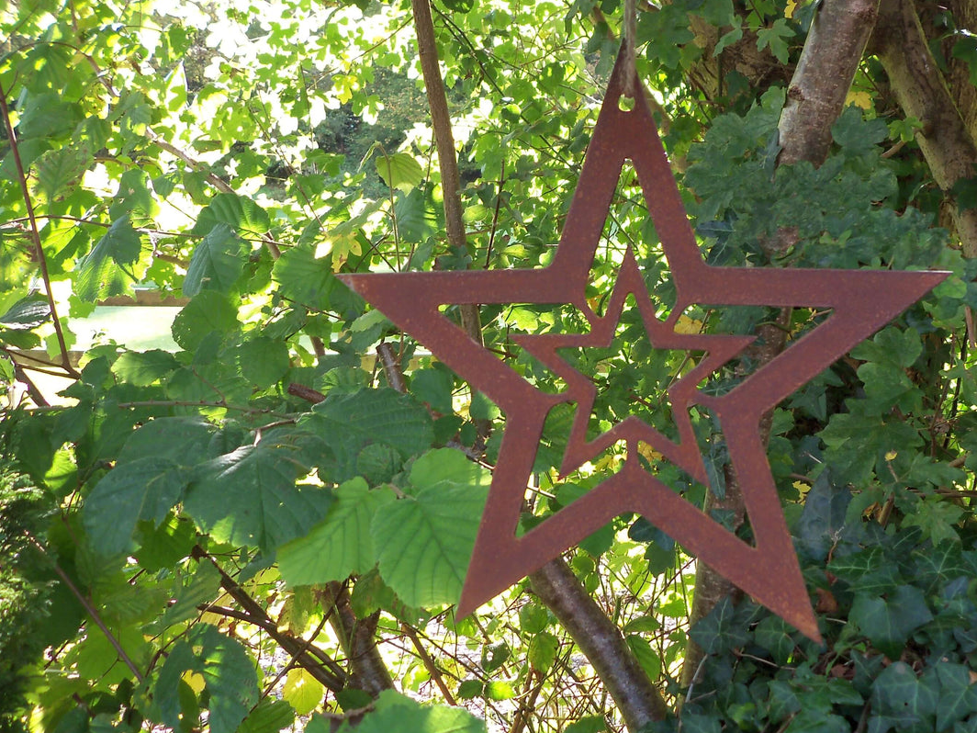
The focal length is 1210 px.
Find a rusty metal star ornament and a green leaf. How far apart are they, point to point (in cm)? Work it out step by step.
Rusty metal star ornament: pixel (731, 407), depth ~ 76.9 cm
Green leaf: pixel (255, 496), depth ~ 78.8 cm
Gap in the image plane ~ 31.2 cm
Depth gap = 78.8 - 76.9 = 1.9 cm
Total distance = sqrt(gap in the image plane**2 + depth gap**2) = sqrt(31.2**2 + 1.9**2) = 31.3 cm
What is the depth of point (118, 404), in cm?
94.8
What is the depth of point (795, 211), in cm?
87.9
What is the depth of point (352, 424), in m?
0.876
